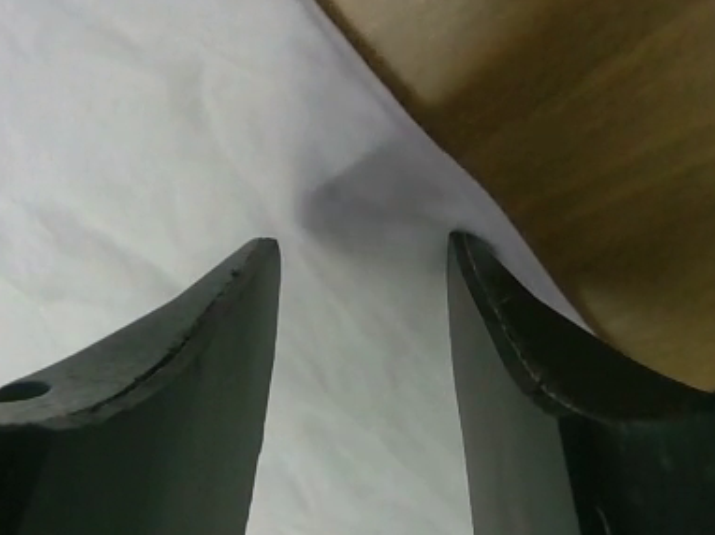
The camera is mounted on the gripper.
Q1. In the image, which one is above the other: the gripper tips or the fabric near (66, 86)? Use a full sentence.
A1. The fabric near (66, 86) appears above the gripper tips in the image.

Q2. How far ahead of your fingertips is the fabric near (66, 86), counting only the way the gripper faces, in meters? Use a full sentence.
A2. Only counting the approach direction, the fabric near (66, 86) is forward of the fingertip plane by 0.042 m.

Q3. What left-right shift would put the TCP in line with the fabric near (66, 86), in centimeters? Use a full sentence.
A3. The left/right gap between the gripper fingers and the fabric near (66, 86) measures 6.9 cm left.

